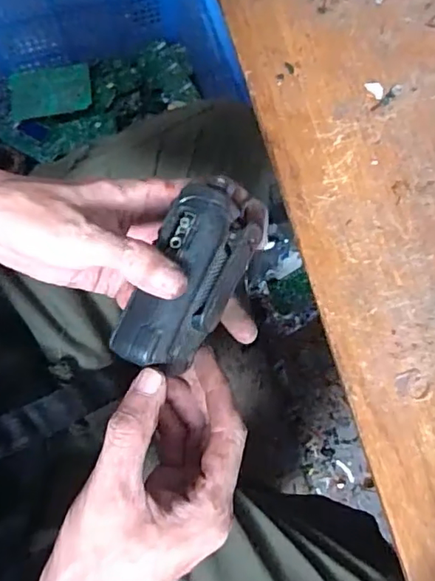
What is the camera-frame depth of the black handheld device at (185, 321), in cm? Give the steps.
Edges: (233, 182), (140, 367)
Actual size parallel to the image plane ≈ 10.8 cm
Size in the image = √((233 − 140)² + (367 − 182)²) = 207 px
Focal length ≈ 530 px
Distance from the camera = focal length × actual size / size in the image = 530 × 10.8 / 207 = 27.7 cm
